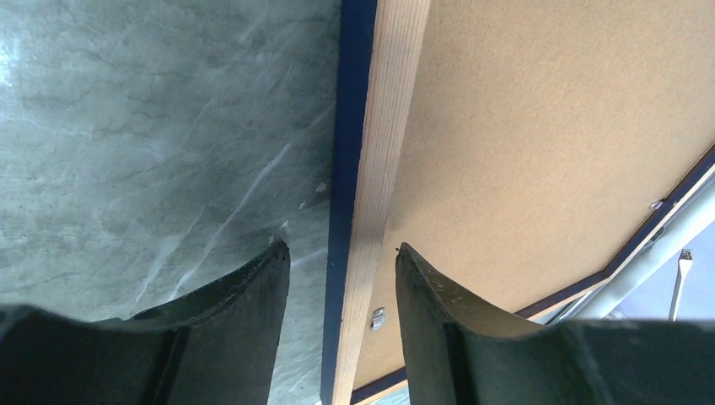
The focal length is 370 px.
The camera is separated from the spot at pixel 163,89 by 9 centimetres.
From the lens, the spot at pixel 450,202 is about 17 centimetres away.
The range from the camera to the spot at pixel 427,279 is 10 centimetres.
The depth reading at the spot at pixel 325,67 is 11 centimetres.
